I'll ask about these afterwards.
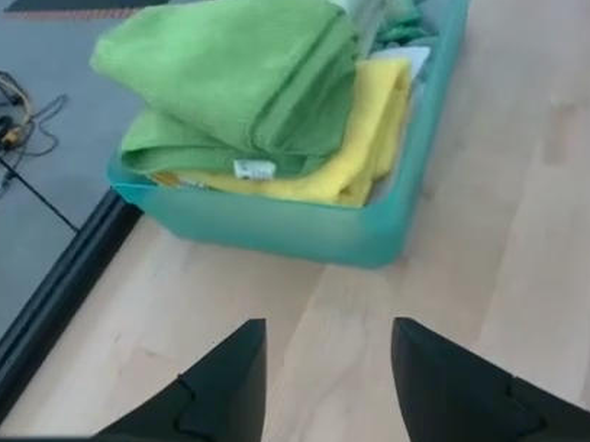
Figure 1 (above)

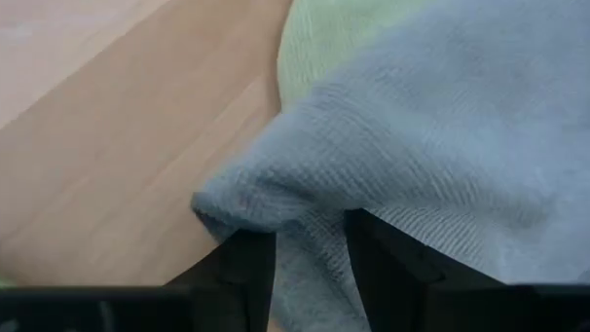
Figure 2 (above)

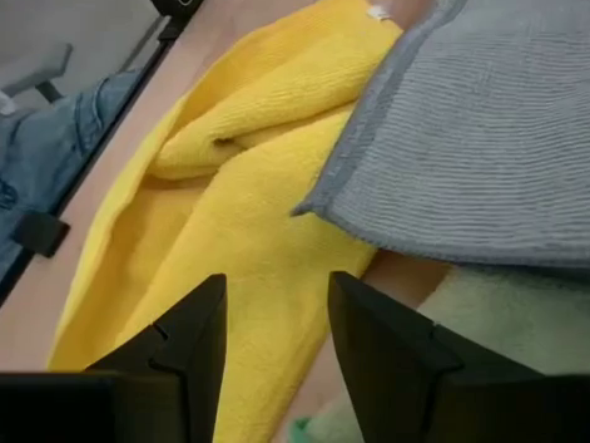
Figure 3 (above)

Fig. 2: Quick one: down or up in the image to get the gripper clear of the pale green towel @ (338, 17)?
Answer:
Down.
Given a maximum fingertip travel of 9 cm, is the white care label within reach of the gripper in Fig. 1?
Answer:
No.
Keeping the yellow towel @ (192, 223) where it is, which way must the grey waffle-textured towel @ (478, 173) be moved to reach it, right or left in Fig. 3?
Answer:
Left.
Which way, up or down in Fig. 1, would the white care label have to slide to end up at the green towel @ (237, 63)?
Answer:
Up.
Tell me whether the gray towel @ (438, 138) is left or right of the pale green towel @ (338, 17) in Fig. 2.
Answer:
Right.
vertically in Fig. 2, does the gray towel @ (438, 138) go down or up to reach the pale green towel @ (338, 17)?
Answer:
Up.
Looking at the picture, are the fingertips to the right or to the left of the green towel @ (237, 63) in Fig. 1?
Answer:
Right.
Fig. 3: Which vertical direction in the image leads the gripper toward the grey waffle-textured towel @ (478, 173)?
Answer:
Up.
